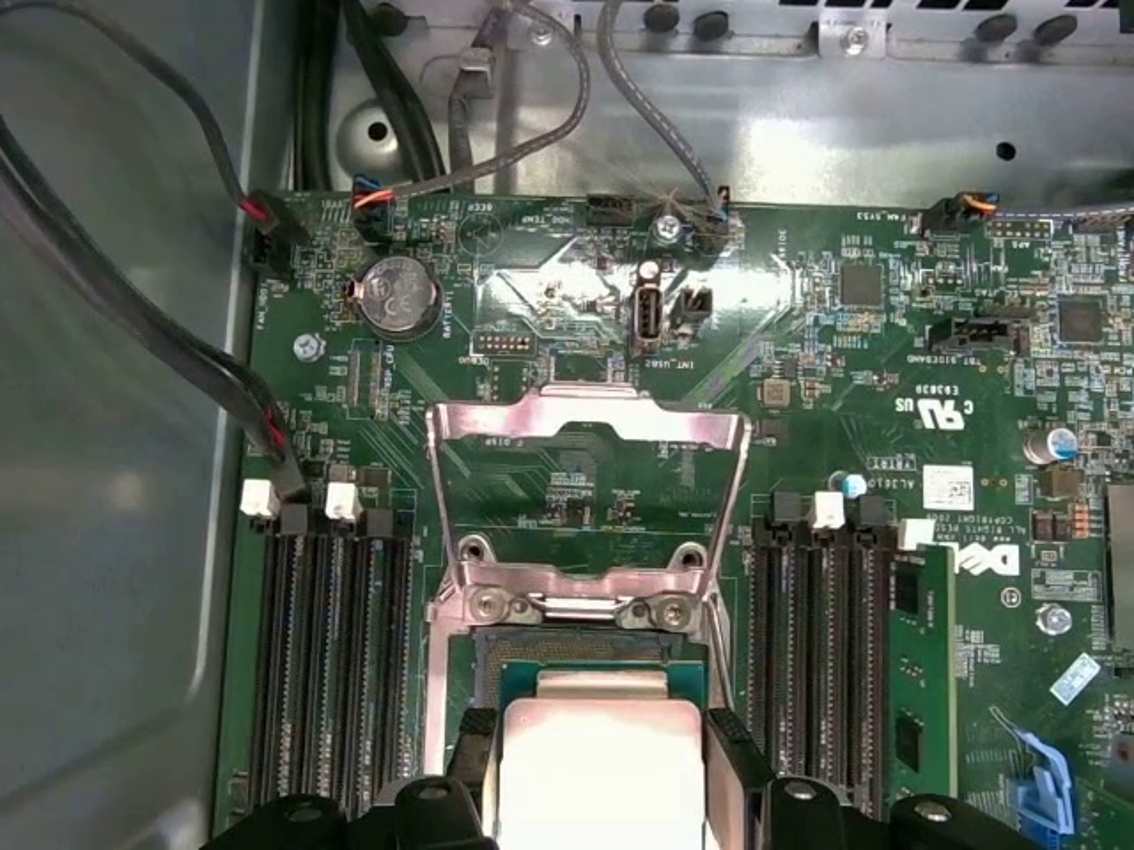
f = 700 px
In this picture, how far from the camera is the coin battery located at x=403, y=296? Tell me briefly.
Its depth is about 18.1 centimetres.
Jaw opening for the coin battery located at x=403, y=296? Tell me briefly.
2.1 centimetres
